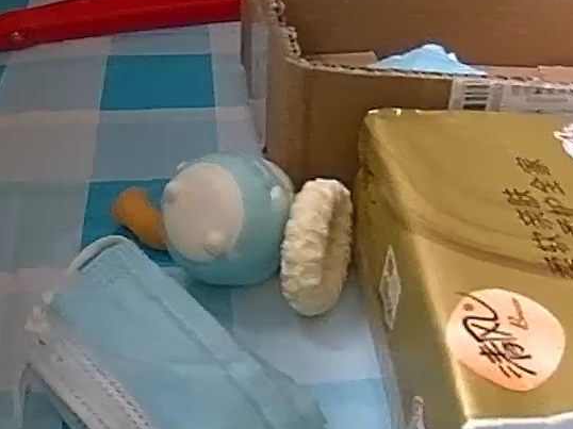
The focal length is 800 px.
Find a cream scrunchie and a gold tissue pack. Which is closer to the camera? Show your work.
Cream scrunchie: at (318, 247), depth ≈ 25.1 cm
Gold tissue pack: at (537, 303), depth ≈ 19.1 cm
Comparison: 19.1 < 25.1
Closer: gold tissue pack
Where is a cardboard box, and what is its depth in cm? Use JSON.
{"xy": [313, 101], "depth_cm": 26.6}
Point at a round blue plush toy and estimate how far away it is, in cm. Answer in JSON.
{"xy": [228, 218], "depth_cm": 25.3}
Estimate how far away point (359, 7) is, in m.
0.38
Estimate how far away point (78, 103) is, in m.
0.38
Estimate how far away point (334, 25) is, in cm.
38.3
